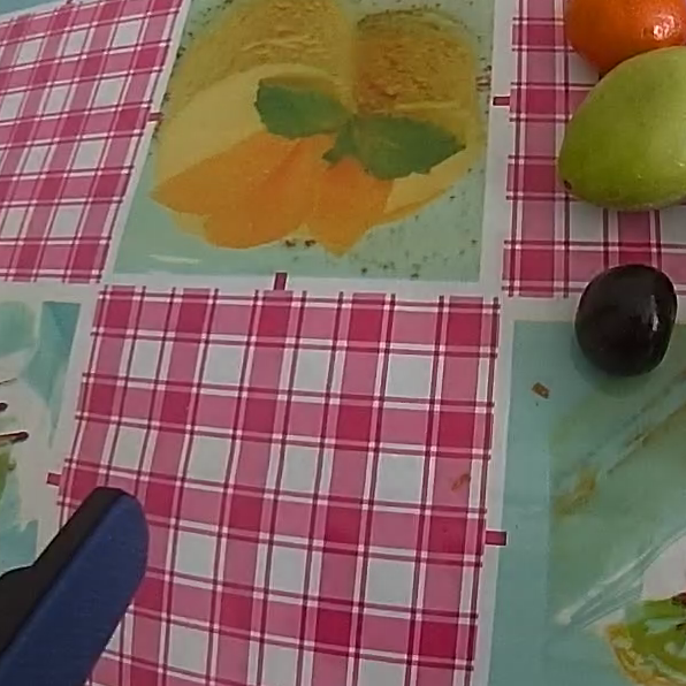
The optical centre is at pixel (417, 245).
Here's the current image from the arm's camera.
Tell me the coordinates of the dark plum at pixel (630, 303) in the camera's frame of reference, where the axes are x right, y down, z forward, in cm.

[4.5, 0.4, 15.8]

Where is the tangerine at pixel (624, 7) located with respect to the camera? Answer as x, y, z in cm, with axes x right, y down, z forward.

[5.2, -7.7, 18.0]

